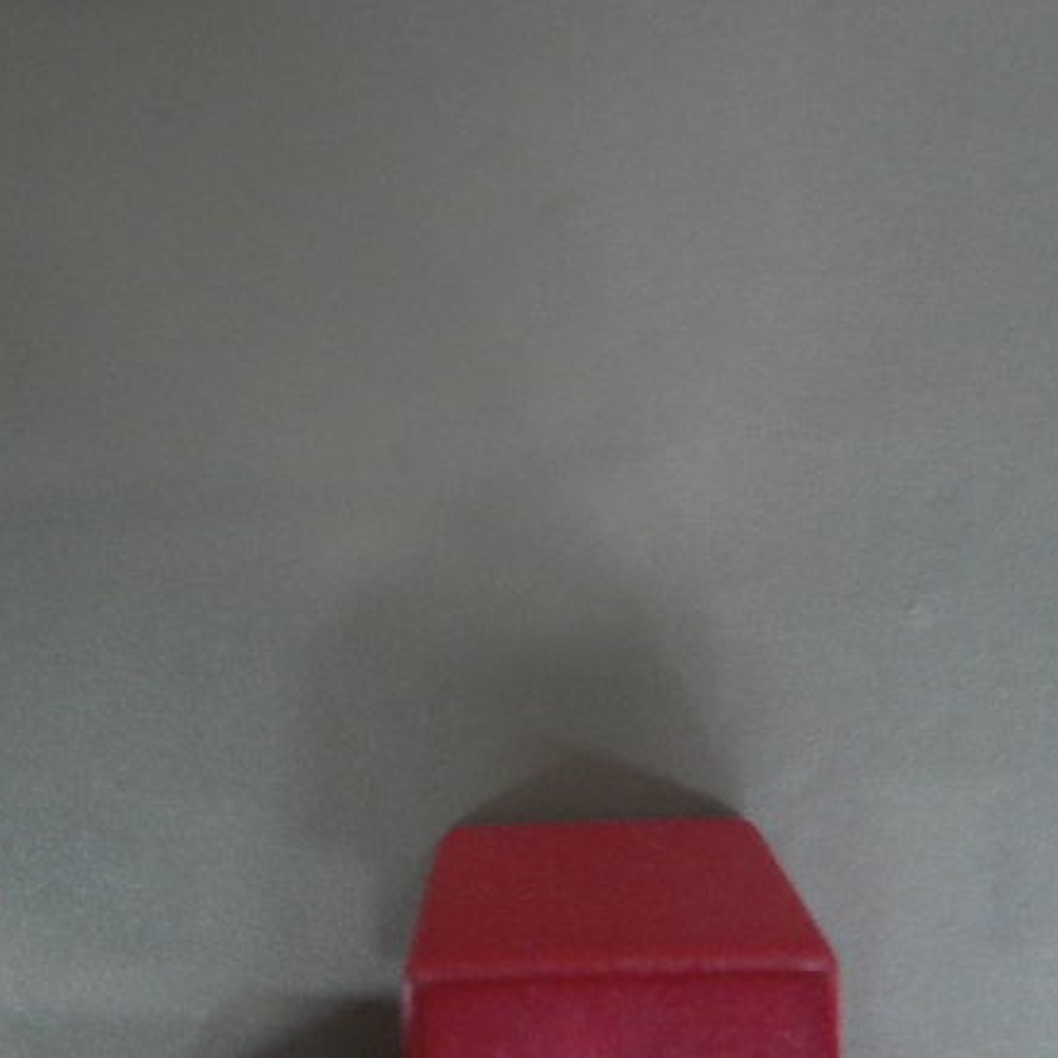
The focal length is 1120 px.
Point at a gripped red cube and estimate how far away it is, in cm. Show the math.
Pixel: (602, 938)
Opposite edges: (416, 938), (822, 938)
Size in pixels = 822 - 416 = 406 px
Real size ≈ 4.9 cm
Depth = focal length × real size / size in pixels = 1120 × 4.9 / 406 = 13.5 cm
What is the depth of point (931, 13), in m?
0.176
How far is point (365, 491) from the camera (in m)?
0.176
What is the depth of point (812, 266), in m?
0.176
